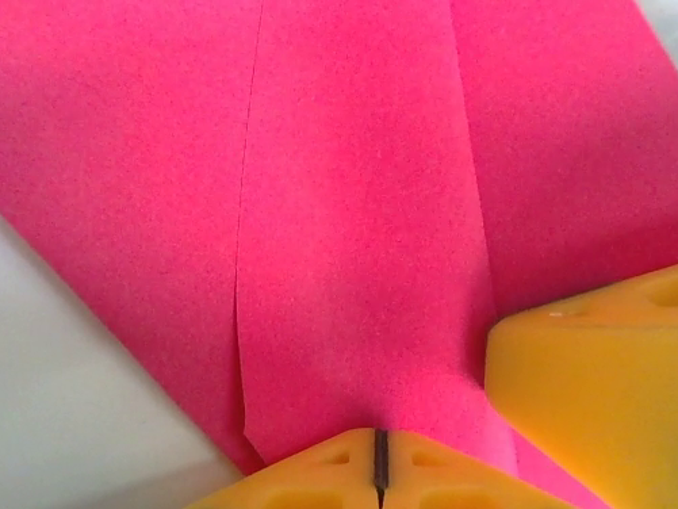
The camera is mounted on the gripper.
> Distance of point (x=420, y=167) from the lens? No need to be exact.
~0.09 meters
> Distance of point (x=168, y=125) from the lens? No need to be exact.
~0.07 meters
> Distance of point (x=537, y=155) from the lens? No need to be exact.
~0.10 meters
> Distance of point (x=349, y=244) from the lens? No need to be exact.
~0.09 meters
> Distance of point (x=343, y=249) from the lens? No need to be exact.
~0.09 meters
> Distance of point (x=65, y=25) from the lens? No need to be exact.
~0.06 meters
